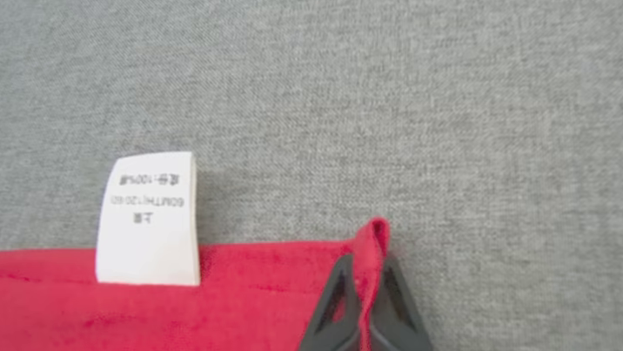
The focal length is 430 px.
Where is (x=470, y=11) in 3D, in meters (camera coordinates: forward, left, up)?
(0.117, -0.044, 0.045)

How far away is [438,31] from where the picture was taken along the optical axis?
117 mm

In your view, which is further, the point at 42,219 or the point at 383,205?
the point at 42,219

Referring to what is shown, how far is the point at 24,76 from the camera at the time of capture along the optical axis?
0.547 ft

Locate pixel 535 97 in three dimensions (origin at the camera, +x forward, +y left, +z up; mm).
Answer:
(99, -53, 19)

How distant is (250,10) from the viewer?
0.144m

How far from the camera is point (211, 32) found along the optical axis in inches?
5.69

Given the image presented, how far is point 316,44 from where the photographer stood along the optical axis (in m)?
0.128

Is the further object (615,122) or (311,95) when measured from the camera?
(311,95)

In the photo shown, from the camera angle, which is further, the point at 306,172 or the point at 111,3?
the point at 111,3

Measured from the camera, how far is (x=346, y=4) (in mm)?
132

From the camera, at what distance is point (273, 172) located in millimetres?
112

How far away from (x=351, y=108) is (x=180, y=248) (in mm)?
54

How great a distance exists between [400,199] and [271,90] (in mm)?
51

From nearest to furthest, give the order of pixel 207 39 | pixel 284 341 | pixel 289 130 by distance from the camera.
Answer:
pixel 284 341
pixel 289 130
pixel 207 39

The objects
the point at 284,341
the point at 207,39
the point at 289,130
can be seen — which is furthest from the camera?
the point at 207,39

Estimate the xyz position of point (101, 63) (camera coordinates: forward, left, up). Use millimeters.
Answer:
(155, 71, 38)

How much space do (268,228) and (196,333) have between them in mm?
28

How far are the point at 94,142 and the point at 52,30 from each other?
2.70 inches

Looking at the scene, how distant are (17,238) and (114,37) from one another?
0.244 feet

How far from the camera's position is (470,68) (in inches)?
4.26

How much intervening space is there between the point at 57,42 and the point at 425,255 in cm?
15.8

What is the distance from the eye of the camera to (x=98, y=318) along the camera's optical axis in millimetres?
105
